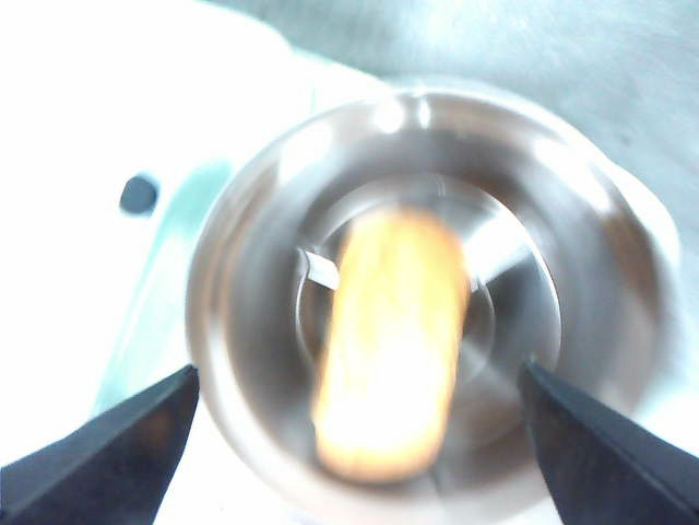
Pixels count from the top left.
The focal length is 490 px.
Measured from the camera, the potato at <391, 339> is 166 millimeters away.
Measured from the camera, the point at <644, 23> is 270 millimeters away.
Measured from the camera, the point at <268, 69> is 205 millimeters away.
